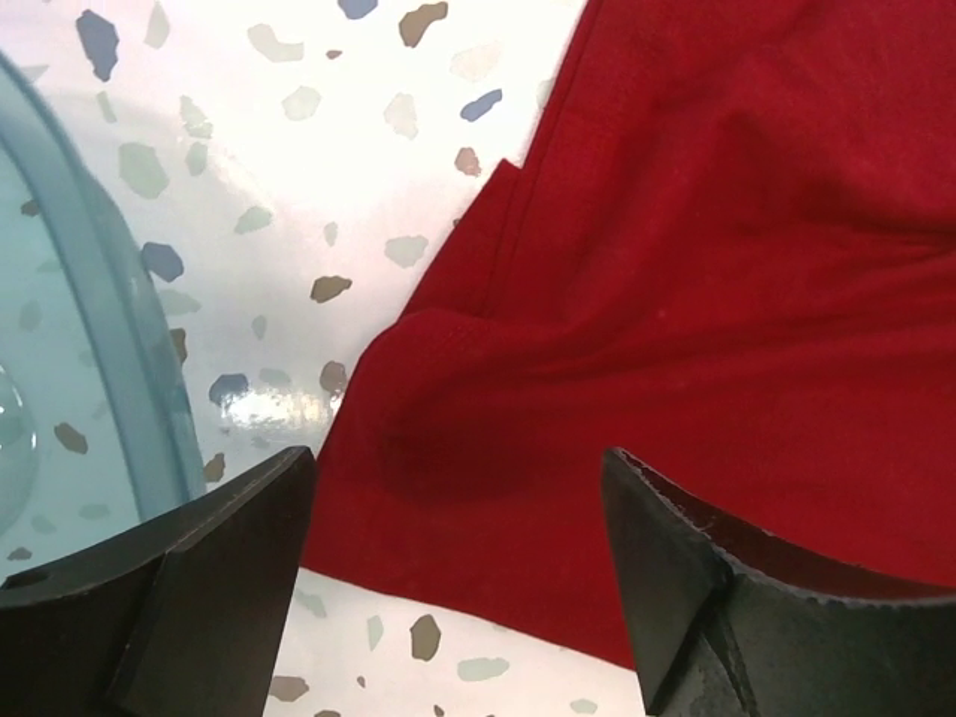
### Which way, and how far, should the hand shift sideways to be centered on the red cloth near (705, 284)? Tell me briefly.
8.9 centimeters right.

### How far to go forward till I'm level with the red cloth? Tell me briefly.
Something like 8.4 centimeters.

